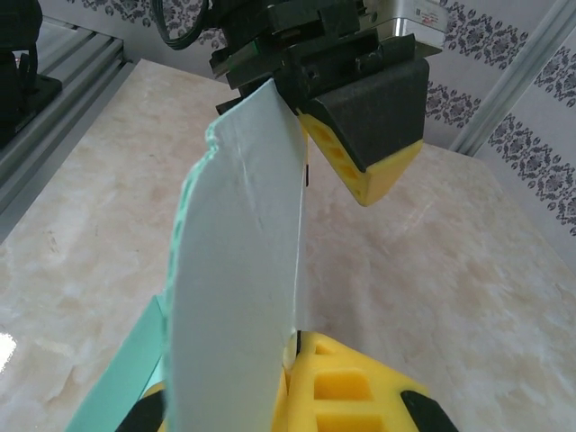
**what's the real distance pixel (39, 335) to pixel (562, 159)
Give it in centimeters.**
~73.7 cm

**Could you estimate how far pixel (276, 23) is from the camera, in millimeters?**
~134 mm

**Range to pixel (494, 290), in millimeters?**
~437 mm

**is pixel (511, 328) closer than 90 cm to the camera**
Yep

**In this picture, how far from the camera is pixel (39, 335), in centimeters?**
~23.6 cm

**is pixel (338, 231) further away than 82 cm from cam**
Nope

